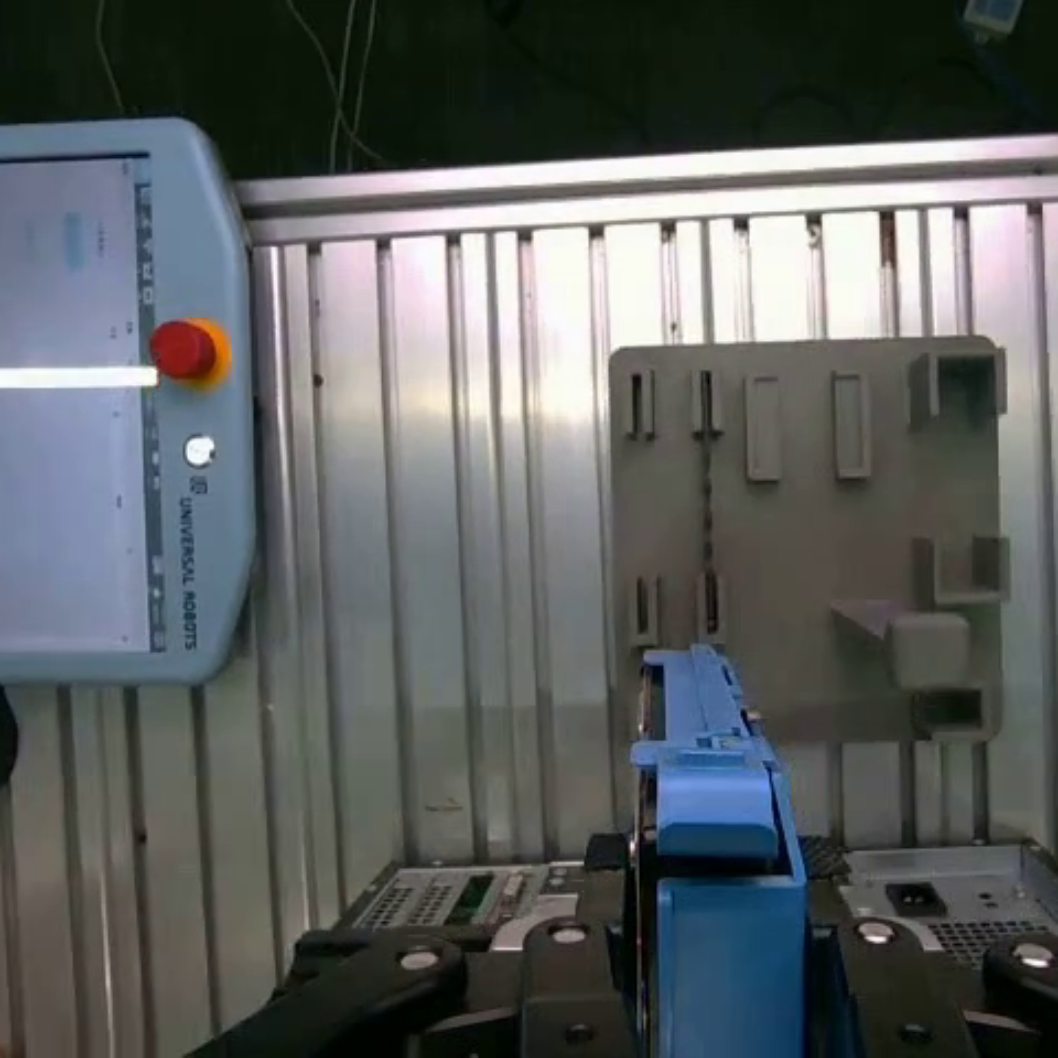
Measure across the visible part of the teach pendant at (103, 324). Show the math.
Physical span ≈ 29.3 cm
Opposite edges: (103, 122), (103, 682)
Span in the image = 682 − 122 = 560 px
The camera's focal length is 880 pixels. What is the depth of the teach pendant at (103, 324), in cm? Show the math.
Depth = focal length × physical span / span in the image = 880 × 29.3 / 560 = 46.0 cm
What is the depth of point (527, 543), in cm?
48.5
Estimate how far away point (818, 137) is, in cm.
129.9
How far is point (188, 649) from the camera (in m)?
0.456
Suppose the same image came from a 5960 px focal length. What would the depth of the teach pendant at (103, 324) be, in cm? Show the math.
Depth = focal length × physical span / span in the image = 5960 × 29.3 / 560 = 311.8 cm
